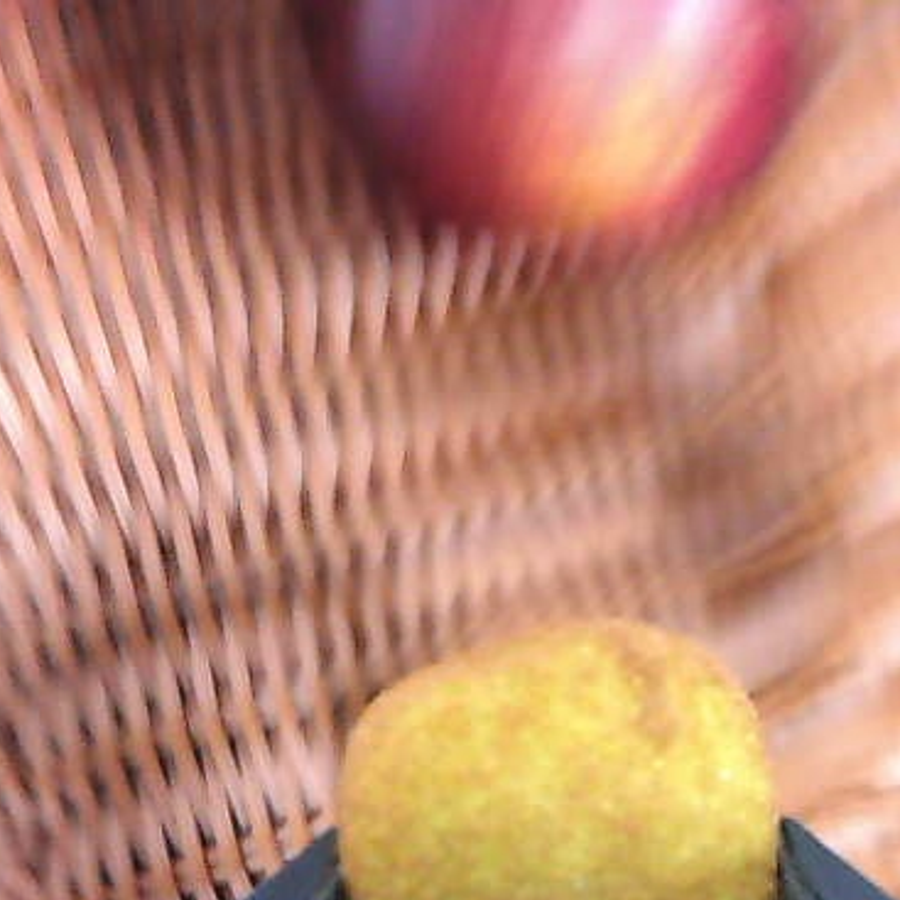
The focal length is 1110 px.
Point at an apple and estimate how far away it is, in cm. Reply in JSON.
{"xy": [565, 101], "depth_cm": 13.3}
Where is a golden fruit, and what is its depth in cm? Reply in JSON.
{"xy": [565, 893], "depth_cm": 10.9}
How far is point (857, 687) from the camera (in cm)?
18.2
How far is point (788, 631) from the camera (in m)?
0.186
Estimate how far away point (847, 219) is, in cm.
16.2
